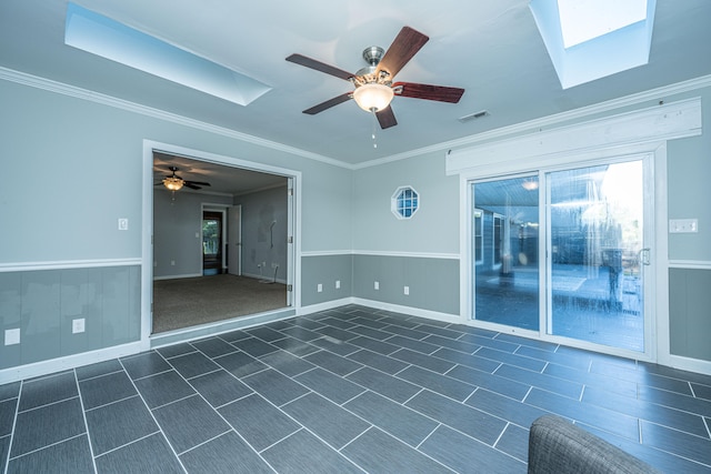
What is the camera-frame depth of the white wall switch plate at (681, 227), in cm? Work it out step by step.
Opposite edges: (668, 226), (698, 226)
Physical size across the view ≈ 26.6 cm
Size in pixels = 698 − 668 = 30 px
Focal length ≈ 300 px
Distance from the camera = focal length × physical size ÷ size in pixels = 300 × 26.6 ÷ 30 = 266.0 cm
